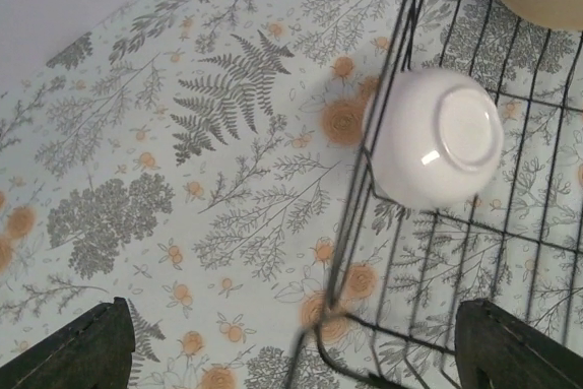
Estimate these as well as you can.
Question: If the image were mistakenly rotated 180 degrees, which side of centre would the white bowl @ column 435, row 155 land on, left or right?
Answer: left

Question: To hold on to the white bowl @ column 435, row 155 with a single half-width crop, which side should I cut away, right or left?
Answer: left

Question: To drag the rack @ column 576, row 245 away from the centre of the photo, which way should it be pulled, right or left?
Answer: right

